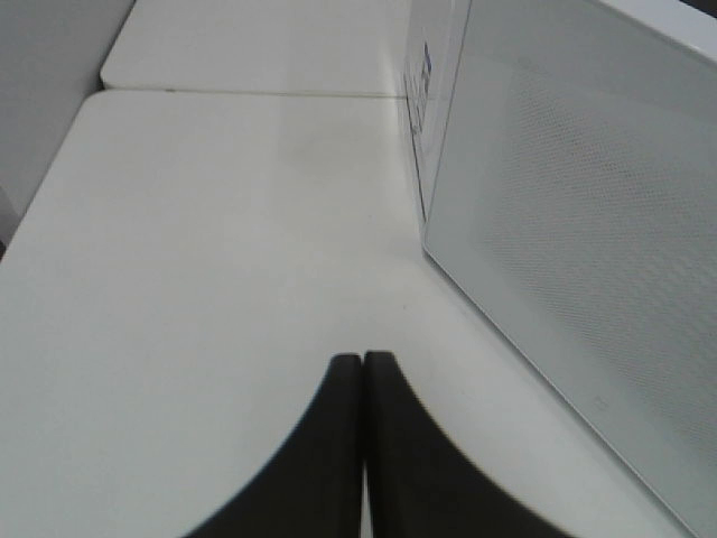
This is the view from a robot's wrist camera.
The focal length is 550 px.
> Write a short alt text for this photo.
A dark pointed gripper is seen above a plain pale surface, with a grey panel standing on the right.
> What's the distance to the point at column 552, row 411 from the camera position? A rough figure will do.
~37 centimetres
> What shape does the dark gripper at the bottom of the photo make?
A triangle pointing upward
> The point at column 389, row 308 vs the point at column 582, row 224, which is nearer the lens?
the point at column 582, row 224
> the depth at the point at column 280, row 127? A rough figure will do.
~57 centimetres
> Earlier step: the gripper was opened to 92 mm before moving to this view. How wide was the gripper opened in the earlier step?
The gripper was opened to 92 mm.
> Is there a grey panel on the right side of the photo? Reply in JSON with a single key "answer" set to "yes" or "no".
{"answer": "yes"}
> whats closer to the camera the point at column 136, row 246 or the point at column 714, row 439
the point at column 714, row 439
